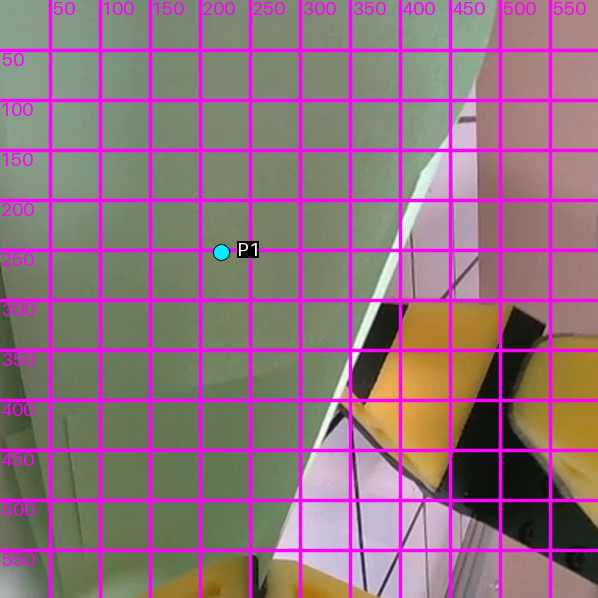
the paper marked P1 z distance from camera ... 0.086 m
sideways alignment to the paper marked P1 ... left 0.005 m
